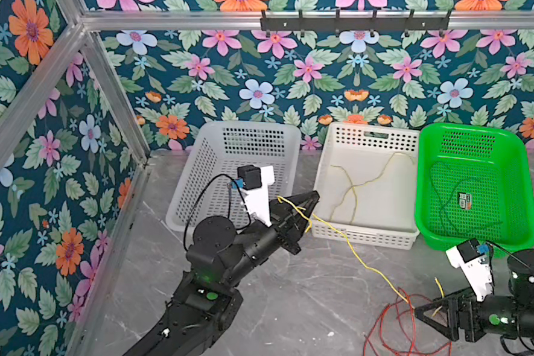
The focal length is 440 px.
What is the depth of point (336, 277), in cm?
99.4
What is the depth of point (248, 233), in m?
0.663
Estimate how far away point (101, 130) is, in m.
1.072
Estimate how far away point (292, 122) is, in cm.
117.8
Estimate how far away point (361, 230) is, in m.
0.974
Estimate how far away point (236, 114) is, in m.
1.163
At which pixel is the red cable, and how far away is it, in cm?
(376, 324), 91.4 cm
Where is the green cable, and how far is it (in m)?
(442, 208), 1.094 m
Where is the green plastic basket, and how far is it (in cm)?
(477, 183), 115.3 cm
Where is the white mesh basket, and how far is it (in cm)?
(210, 169), 114.8 cm
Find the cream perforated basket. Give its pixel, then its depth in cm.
(367, 182), 115.3 cm
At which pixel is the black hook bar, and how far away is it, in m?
(300, 23), 0.931 m
